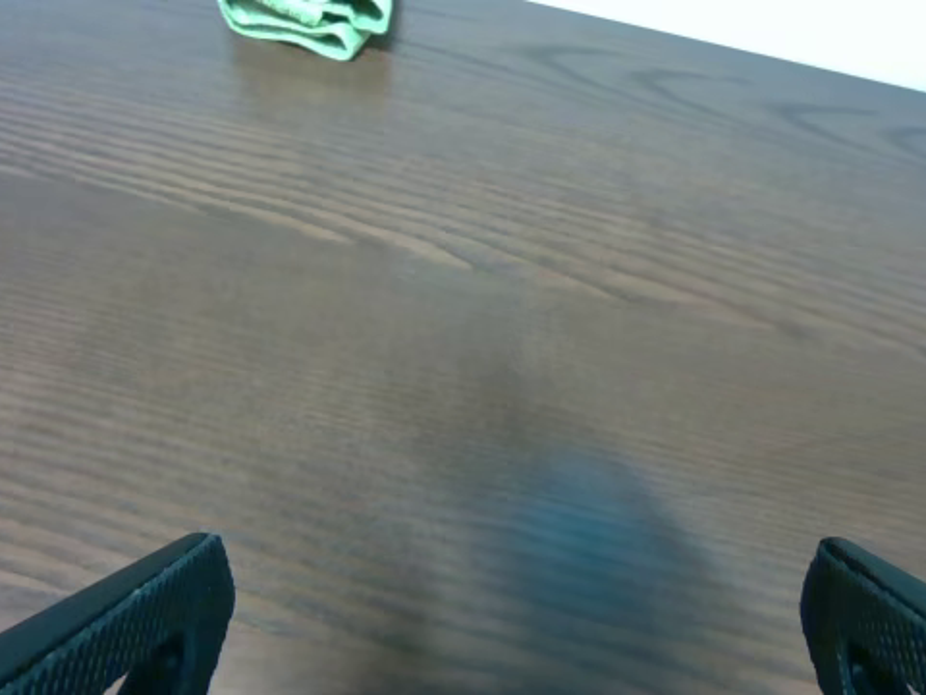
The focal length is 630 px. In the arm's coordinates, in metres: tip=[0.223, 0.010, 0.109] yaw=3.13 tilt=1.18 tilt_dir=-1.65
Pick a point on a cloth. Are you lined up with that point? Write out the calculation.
Cloth: at (328, 27)
Spot straight below the gripper: below the picture
Offset right in the picture ≈ -0.109 m
Offset up in the picture ≈ 0.397 m
Picture right, in the arm's axes = (cos(yaw), sin(yaw)) = (cos(3.13), sin(3.13)) = (-1.000, 0.012)
Picture up, in the arm's axes = (-sin(yaw), cos(yaw)) = (-0.012, -1.000)
Move = offset right × picture right + offset up × picture up = -0.109 × (-1.000, 0.012) + 0.397 × (-0.012, -1.000) = (0.104, -0.398) m
Goal = tip + move = (0.223, 0.010) + (0.104, -0.398) = (0.327, -0.388) m
Length of the move = √(0.104² + (-0.398)²) = 0.411 m
Lined up (within 0.02 m)? 0.411 ≥ 0.02, so no
